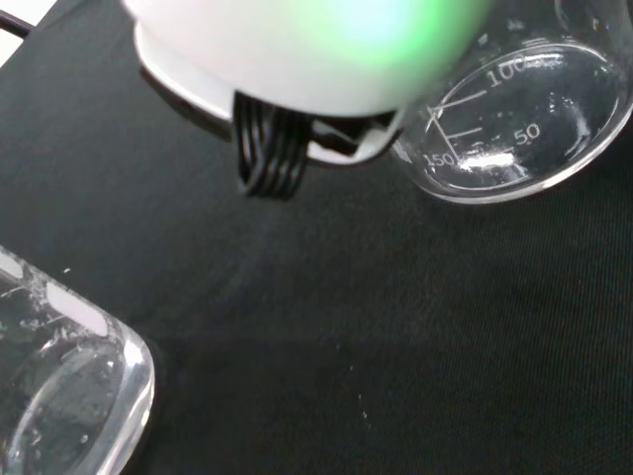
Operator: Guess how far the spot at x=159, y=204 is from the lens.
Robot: 9.9in
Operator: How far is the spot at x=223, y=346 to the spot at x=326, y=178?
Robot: 2.5in
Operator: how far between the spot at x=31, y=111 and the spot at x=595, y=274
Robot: 16.7in
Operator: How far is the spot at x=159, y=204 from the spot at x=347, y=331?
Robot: 5.0in
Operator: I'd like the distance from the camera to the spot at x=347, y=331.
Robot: 6.1in
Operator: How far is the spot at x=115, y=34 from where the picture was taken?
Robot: 17.4in
